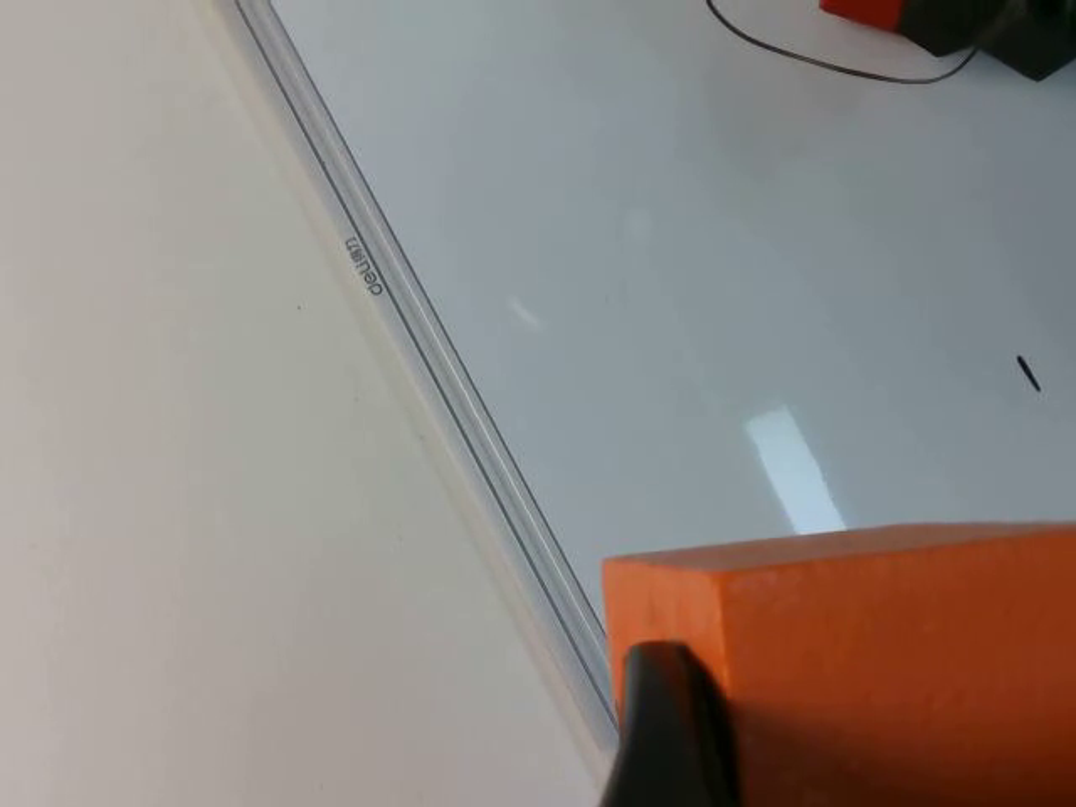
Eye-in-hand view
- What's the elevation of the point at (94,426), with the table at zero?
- Its height is 0.0 inches.
